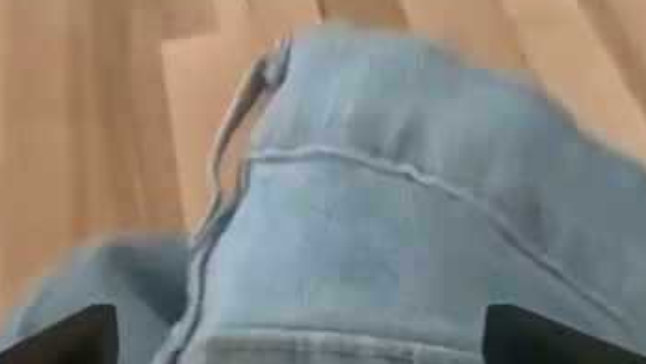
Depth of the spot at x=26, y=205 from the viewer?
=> 0.286m
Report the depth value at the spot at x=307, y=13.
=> 0.348m
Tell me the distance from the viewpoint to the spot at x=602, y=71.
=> 0.329m
